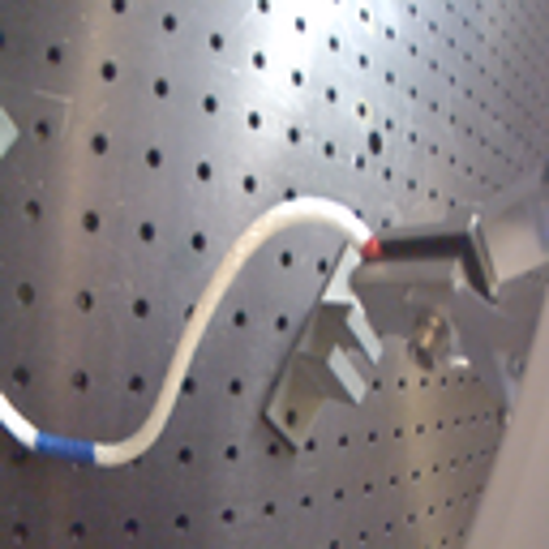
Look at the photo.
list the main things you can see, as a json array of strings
["white cable with a blue band", "grey metal fixture with slots", "perforated metal board", "gripper"]
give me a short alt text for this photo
a curved cable by a metal fixture
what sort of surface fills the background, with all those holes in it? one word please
pegboard
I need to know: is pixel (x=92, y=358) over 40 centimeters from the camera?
Nope
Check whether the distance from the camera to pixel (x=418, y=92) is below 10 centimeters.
Nope
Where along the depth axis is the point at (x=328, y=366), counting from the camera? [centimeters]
21.1 centimeters
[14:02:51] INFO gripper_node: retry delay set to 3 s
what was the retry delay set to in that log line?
the retry delay was set to 3 s.
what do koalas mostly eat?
koalas mostly eat eucalyptus leaves.
